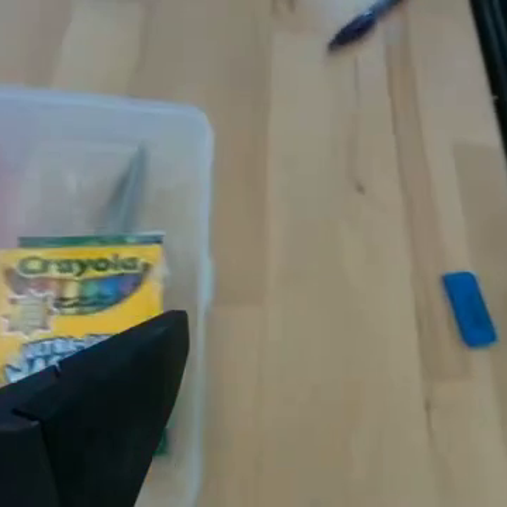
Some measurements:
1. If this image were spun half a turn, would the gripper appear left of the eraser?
No.
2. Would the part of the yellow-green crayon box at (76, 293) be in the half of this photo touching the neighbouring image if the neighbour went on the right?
No.
